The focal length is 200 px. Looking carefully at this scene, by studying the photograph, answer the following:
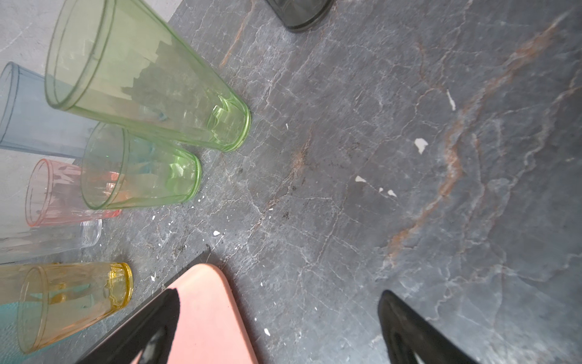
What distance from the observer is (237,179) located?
0.227 m

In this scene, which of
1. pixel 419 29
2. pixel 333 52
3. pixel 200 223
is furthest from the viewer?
pixel 200 223

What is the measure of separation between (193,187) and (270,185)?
0.340 ft

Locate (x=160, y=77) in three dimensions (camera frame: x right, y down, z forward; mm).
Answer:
(-78, -65, 136)

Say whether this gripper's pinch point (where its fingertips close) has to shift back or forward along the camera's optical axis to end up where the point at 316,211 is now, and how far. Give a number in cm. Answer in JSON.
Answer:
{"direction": "forward", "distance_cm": 8.5}

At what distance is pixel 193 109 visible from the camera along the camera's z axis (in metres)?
0.166

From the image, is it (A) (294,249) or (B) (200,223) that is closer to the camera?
(A) (294,249)

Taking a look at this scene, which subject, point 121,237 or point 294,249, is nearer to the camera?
point 294,249

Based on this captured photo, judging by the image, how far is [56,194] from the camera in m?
0.260

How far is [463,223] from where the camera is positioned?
13.2 centimetres

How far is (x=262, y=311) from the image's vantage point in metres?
0.191

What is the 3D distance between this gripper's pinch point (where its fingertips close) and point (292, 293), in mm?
96

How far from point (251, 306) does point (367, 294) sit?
10.8cm

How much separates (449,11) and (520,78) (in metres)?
0.066

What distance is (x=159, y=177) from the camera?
20.1 centimetres

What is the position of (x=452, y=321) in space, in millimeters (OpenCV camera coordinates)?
(110, 82, 128)

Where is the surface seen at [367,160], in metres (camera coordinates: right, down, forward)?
(0.072, -0.016, 0.164)

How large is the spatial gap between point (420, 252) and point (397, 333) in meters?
0.081

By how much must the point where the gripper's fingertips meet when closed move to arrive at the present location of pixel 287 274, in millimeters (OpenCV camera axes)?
(9, 28, 90)

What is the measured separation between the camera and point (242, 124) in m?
0.218

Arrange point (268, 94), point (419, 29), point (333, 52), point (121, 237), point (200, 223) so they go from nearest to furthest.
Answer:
point (419, 29)
point (333, 52)
point (268, 94)
point (200, 223)
point (121, 237)

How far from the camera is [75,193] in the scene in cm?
27.6

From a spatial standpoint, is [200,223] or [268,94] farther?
[200,223]

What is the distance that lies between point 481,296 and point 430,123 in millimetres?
108

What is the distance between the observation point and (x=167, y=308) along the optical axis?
85mm

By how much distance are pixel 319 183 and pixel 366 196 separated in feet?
0.130

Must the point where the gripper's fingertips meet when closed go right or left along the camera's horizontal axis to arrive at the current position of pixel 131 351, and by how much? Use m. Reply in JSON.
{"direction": "left", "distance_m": 0.046}
